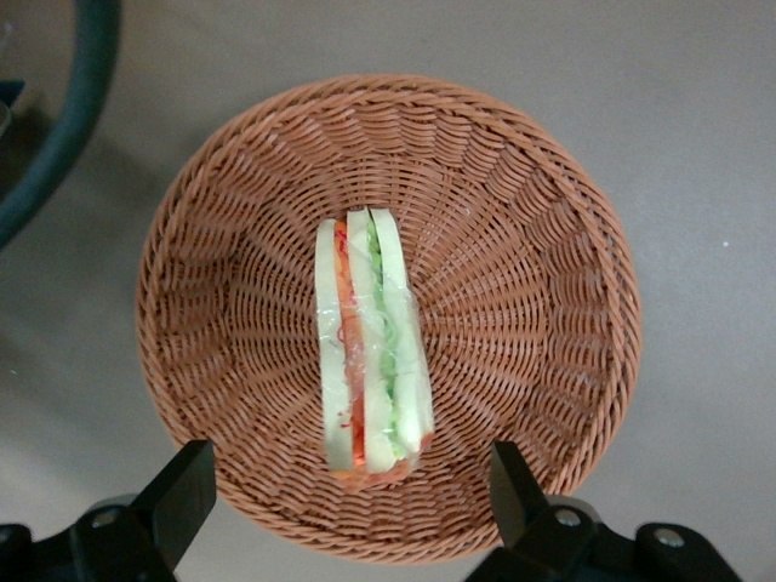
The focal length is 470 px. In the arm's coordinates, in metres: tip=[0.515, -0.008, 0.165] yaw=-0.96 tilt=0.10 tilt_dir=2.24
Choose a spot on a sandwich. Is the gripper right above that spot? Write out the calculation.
Sandwich: pixel (371, 352)
Spot straight below the gripper: (375, 392)
Gap right in the image ≈ -0.003 m
Gap up in the image ≈ 0.015 m
Image right, in the arm's axes = (cos(yaw), sin(yaw)) = (cos(-0.96), sin(-0.96)) = (0.574, -0.819)
Image up, in the arm's axes = (-sin(yaw), cos(yaw)) = (0.819, 0.574)
Move = gap right × image right + gap up × image up = -0.003 × (0.574, -0.819) + 0.015 × (0.819, 0.574) = (0.011, 0.011) m
Target = tip + move = (0.515, -0.008) + (0.011, 0.011) = (0.526, 0.003) m
Length of the move = √(0.011² + 0.011²) = 0.016 m
Lined up (within 0.02 m)? 0.016 < 0.02, so yes
